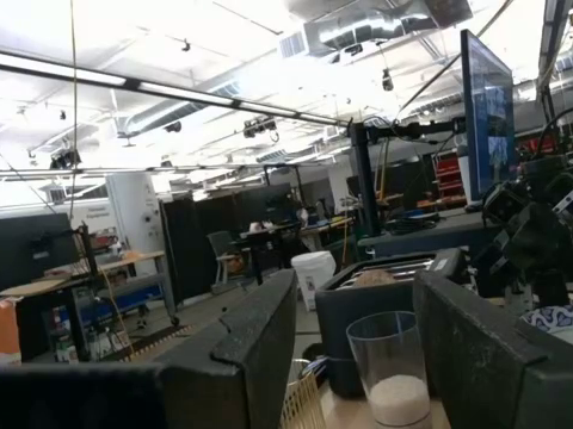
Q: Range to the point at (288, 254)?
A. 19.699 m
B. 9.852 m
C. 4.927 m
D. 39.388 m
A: C. 4.927 m
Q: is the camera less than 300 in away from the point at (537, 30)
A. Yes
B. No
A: A. Yes
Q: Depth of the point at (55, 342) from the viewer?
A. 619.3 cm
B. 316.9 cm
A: B. 316.9 cm
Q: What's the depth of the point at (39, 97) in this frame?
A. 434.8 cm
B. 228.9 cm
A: A. 434.8 cm
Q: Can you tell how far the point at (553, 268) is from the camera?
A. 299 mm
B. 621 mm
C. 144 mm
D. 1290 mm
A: B. 621 mm
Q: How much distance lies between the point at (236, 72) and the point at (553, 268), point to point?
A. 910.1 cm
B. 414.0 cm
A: B. 414.0 cm
